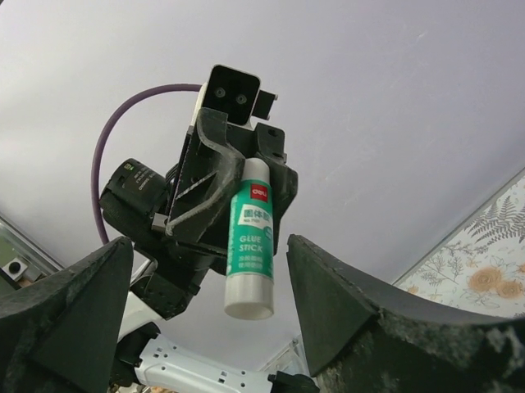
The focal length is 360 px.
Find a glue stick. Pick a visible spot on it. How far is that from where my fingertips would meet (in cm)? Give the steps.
Where the fingertips would meet: at (209, 244), depth ≈ 14.9 cm
Glue stick: at (249, 246), depth ≈ 14.4 cm
Ahead = object depth - fingertip depth = 14.4 - 14.9 = -0.5 cm
Right of the fingertips ≈ 1.7 cm
Down from the fingertips ≈ 0.0 cm
Total distance = sqrt(ahead^2 + right^2 + down^2) = sqrt((-0.5)^2 + 1.7^2 + 0.0^2) = 1.8 cm
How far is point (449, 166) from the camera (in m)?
0.685
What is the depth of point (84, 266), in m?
0.107
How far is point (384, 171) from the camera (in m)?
0.696
